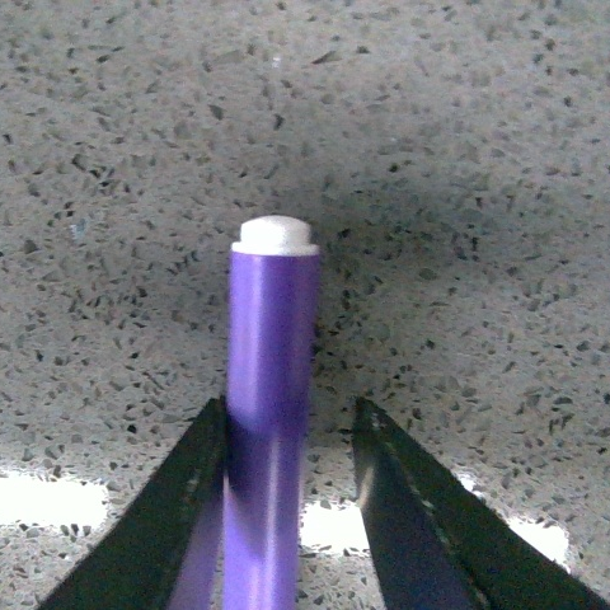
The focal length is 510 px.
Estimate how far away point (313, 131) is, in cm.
9.5
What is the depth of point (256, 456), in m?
0.09
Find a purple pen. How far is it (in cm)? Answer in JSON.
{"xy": [276, 257], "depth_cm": 8.3}
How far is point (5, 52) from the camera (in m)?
0.10
